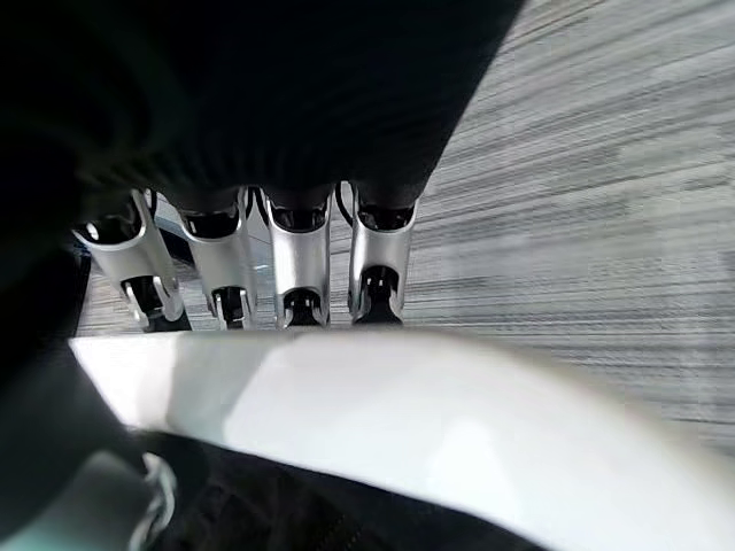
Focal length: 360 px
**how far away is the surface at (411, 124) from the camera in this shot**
That's 2.5 in.

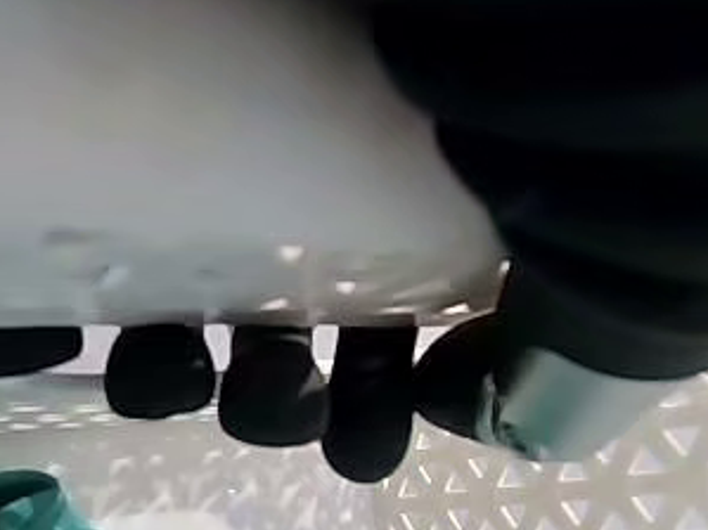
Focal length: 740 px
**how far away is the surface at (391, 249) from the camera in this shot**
That's 3.3 in.

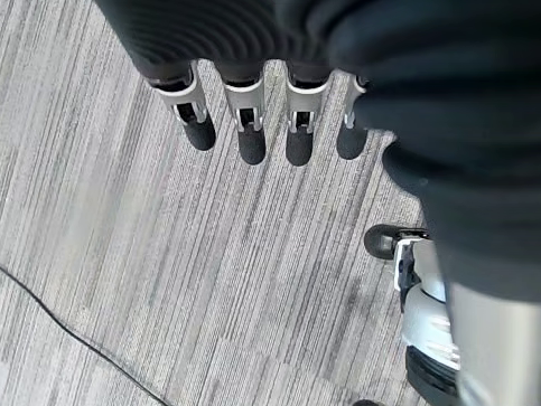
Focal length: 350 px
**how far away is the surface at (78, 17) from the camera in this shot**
That's 25.8 in.

